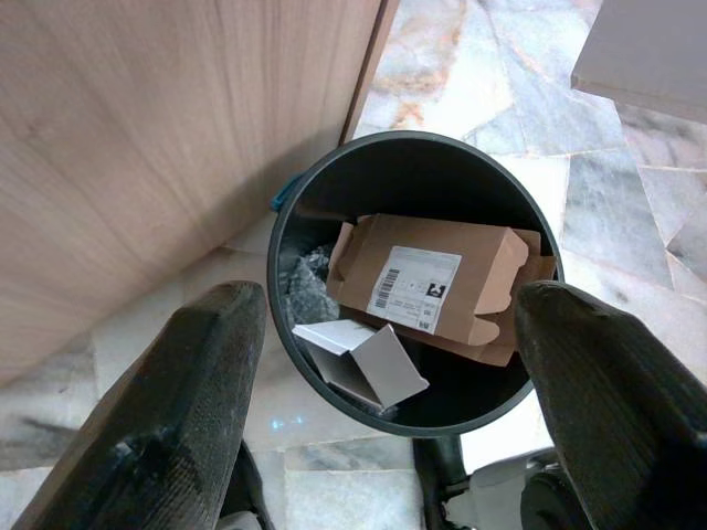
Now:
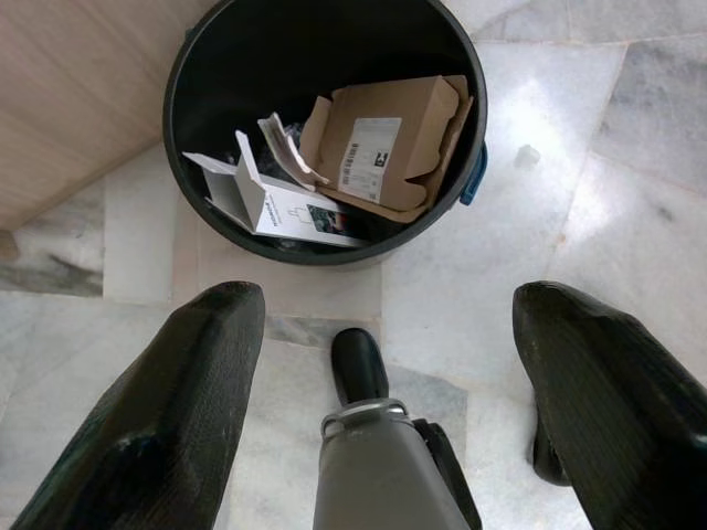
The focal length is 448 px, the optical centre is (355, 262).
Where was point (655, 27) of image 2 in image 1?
[586, 142]
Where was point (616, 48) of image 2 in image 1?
[562, 159]
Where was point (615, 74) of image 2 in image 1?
[566, 181]
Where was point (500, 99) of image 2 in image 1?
hidden
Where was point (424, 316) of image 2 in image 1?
hidden
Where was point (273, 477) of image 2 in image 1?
out of view
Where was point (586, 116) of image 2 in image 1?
[551, 218]
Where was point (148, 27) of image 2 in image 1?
[216, 189]
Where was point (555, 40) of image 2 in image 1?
[516, 153]
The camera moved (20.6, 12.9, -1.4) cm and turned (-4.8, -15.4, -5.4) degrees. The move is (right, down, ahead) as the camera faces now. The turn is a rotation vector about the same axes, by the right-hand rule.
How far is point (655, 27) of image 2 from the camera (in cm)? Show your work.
Match in image 1: (586, 142)
Lens distortion: small
Corrected for the turn = (586, 142) rotated by (4.8, 15.4, 5.4) degrees = (795, 104)
Disparity in x = 795 − 655 = 140 px
Pixels from centre = 795 − 355 = 440 px
Depth = (focal length × move right − pixels from centre × move ahead) / disparity = (448 × 20.6 − 440 × (-1.4)) / 140 = (9228.8 − (-616)) / 140 = 9844.8 / 140 = 70.3 cm
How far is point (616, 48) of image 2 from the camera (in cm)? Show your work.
Match in image 1: (562, 159)
Lens distortion: small
Corrected for the turn = (562, 159) rotated by (4.8, 15.4, 5.4) degrees = (755, 125)
Disparity in x = 755 − 616 = 139 px
Pixels from centre = 755 − 355 = 400 px
Depth = (focal length × move right − pixels from centre × move ahead) / disparity = (448 × 20.6 − 400 × (-1.4)) / 139 = (9228.8 − (-560)) / 139 = 9788.8 / 139 = 70.4 cm
